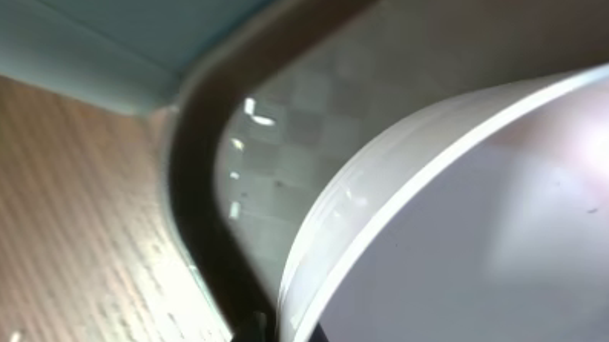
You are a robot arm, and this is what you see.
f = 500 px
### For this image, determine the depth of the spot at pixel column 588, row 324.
129mm

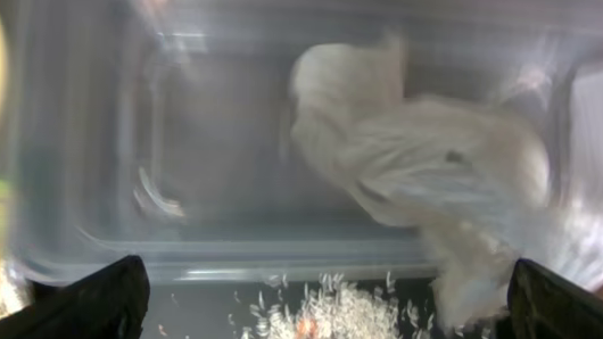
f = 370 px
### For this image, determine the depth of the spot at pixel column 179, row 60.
234mm

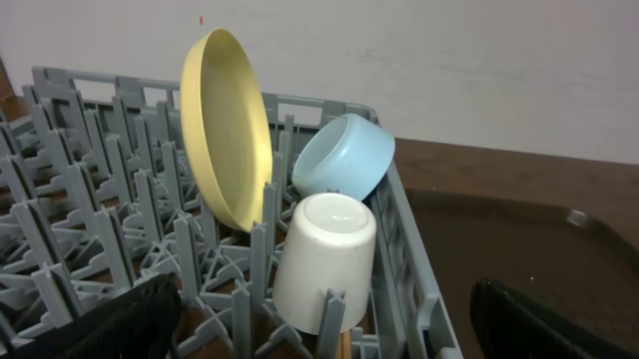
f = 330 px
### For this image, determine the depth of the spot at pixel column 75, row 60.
562mm

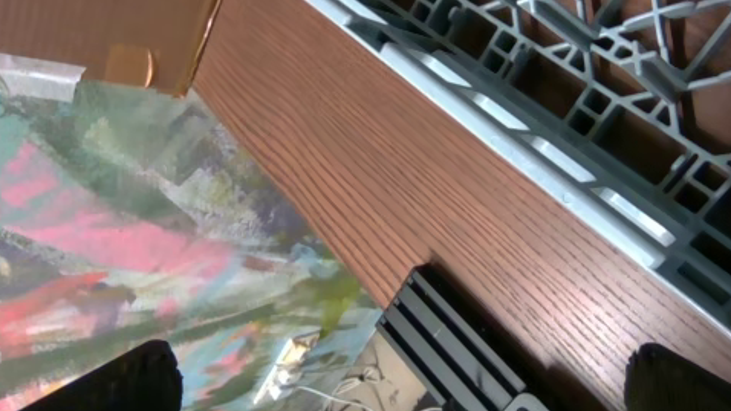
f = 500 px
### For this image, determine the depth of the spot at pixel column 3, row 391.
735mm

